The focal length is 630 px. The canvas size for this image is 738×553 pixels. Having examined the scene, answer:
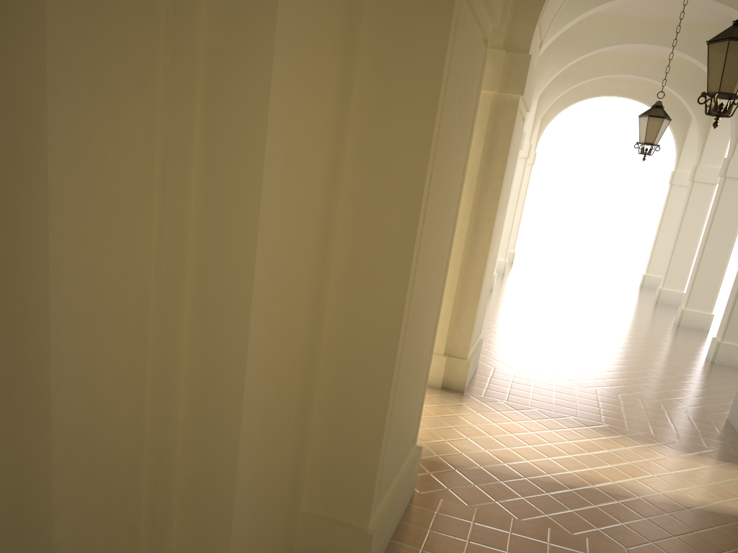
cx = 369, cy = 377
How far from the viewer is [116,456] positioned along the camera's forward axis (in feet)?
8.41

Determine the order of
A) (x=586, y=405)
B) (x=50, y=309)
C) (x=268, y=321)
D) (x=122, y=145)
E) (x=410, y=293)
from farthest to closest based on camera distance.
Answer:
(x=586, y=405), (x=410, y=293), (x=268, y=321), (x=122, y=145), (x=50, y=309)

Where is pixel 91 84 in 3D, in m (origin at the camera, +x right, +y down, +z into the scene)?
(-0.88, -0.92, 1.99)

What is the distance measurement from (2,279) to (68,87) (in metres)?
0.64

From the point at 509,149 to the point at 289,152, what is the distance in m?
5.33

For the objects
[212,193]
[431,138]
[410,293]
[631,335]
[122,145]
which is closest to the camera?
[122,145]

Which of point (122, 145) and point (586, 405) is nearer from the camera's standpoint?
point (122, 145)

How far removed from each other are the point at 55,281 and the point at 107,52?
2.48 feet

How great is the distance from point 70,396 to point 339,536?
7.11 feet

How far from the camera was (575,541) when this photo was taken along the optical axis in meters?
5.01

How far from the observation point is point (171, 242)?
8.31 ft

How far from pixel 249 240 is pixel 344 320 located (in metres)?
1.12

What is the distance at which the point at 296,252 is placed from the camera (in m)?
3.02

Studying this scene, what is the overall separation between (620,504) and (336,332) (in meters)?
3.54

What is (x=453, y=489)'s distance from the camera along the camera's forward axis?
554cm

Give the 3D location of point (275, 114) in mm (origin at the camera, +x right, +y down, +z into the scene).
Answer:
(-369, -1041, 2497)

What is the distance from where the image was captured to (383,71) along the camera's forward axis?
3225mm

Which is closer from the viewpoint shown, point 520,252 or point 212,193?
point 212,193

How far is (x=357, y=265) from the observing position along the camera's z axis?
353cm

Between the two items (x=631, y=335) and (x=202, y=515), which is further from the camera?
(x=631, y=335)

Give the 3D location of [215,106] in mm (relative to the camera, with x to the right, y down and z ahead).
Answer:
(-604, -1070, 2490)

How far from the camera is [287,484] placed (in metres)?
3.66

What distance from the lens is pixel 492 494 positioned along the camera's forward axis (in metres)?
5.57
